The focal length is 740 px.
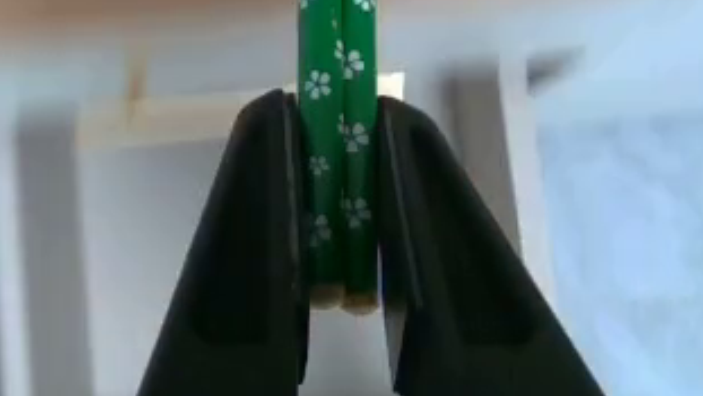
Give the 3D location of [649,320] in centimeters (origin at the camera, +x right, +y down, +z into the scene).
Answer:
(37.1, 15.0, 98.3)

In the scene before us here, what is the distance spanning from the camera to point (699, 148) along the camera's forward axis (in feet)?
3.219

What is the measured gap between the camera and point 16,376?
0.457m

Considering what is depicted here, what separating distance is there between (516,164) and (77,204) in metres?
0.333

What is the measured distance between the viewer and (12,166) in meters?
0.453

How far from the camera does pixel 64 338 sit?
1.724 feet

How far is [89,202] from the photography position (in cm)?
58.4

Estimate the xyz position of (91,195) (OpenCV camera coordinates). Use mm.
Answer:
(-212, -2, 585)

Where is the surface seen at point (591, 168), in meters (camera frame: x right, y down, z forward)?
(0.302, -0.040, 0.975)

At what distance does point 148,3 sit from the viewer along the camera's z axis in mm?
210

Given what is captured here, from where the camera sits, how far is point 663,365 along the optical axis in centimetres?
98.4

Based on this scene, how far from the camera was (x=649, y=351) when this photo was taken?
0.984 m

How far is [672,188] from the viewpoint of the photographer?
0.982 metres

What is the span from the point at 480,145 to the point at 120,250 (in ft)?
0.974
